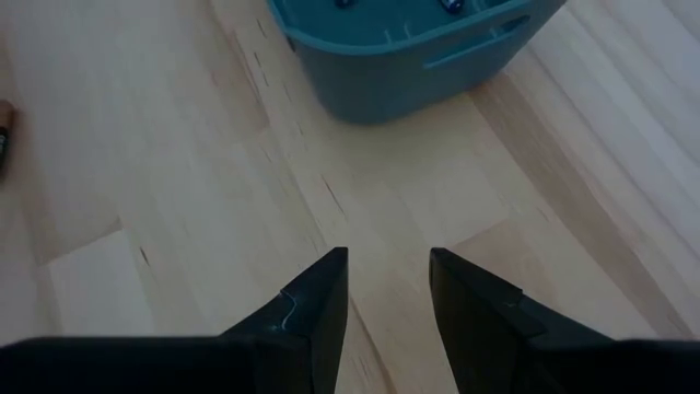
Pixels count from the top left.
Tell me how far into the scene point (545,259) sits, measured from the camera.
Estimated at 0.179 m.
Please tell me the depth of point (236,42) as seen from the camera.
I'd say 0.218 m.
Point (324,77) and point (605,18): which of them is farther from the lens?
Point (605,18).
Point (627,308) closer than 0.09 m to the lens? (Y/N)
N.
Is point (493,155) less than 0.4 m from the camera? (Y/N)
Y.
